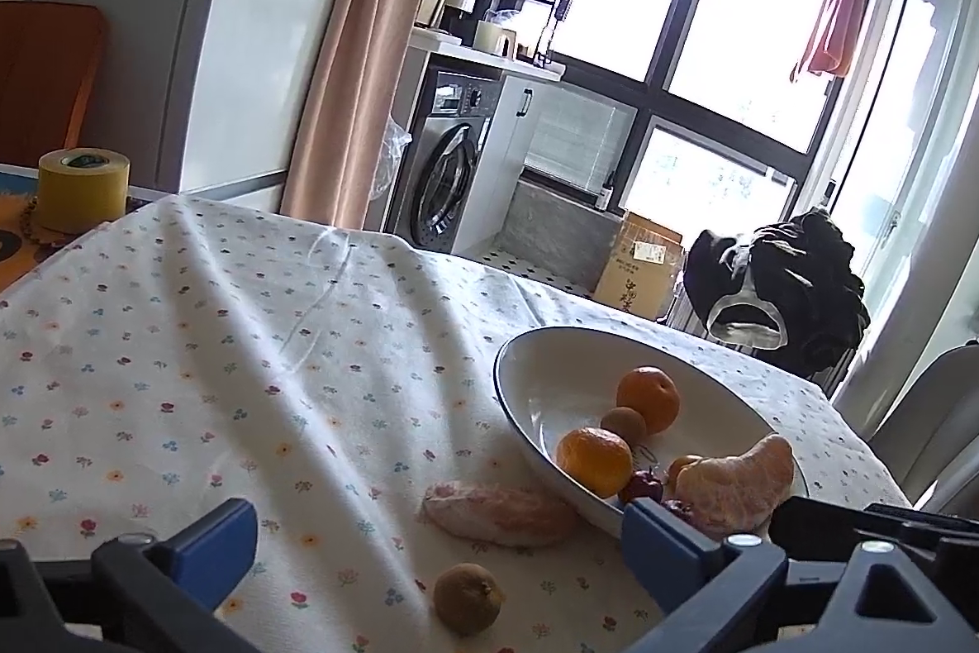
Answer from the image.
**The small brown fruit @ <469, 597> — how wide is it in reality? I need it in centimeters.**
It's about 2.6 cm across.

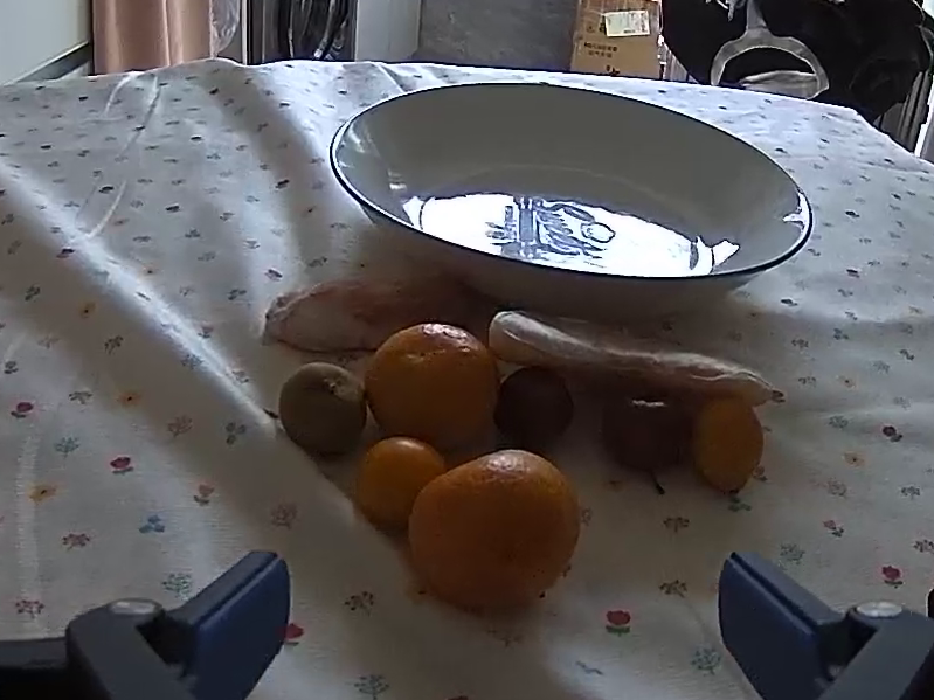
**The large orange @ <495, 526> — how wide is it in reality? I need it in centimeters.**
It's about 4.2 cm across.

